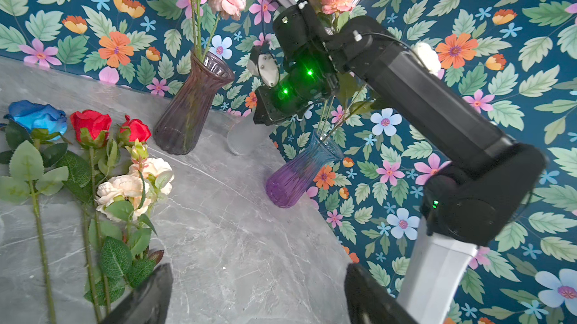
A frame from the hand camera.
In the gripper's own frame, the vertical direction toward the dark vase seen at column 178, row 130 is down.
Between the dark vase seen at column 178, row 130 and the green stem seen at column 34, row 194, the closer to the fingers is the green stem.
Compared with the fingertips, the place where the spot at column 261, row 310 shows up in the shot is lower.
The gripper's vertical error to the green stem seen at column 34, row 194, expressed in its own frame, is 84 mm down.
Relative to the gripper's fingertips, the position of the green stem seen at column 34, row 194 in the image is higher.
